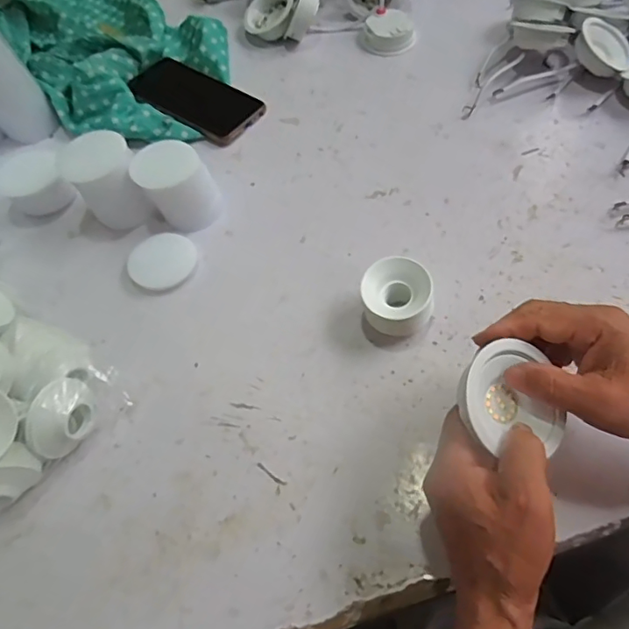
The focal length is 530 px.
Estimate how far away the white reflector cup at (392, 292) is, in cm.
43.8
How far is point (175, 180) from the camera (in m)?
0.479
